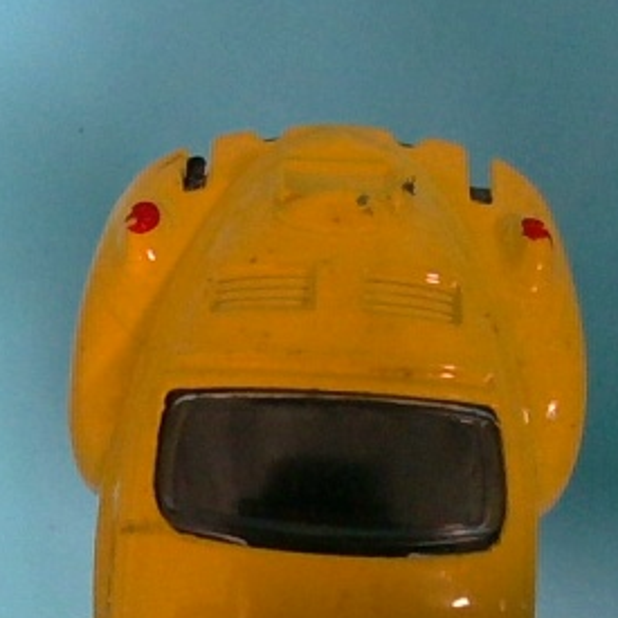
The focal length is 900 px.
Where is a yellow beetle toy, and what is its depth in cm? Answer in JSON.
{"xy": [317, 565], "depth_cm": 6.8}
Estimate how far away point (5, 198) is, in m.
0.14
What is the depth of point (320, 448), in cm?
6.9
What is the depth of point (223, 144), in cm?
7.9
